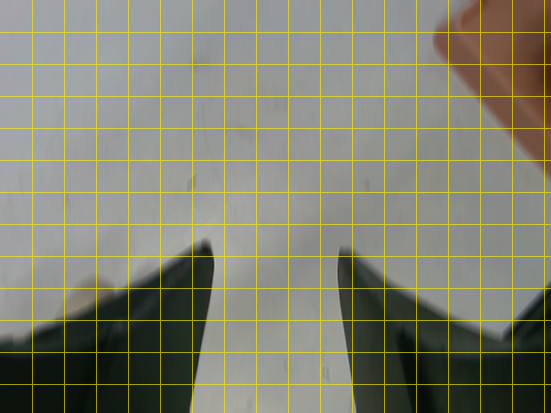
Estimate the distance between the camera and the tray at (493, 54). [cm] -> Approx. 44.3 cm
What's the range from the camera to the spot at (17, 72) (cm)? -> Approx. 41.4 cm
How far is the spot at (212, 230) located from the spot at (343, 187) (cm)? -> Approx. 14.5 cm
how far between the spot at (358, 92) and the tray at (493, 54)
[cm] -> Approx. 16.0 cm
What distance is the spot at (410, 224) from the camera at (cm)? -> Approx. 43.1 cm
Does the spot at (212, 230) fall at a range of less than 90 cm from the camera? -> Yes
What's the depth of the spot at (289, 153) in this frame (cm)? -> Approx. 42.9 cm
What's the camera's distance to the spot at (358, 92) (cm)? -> Approx. 44.2 cm
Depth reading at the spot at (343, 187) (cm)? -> Approx. 43.0 cm
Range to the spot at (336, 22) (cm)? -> Approx. 44.8 cm
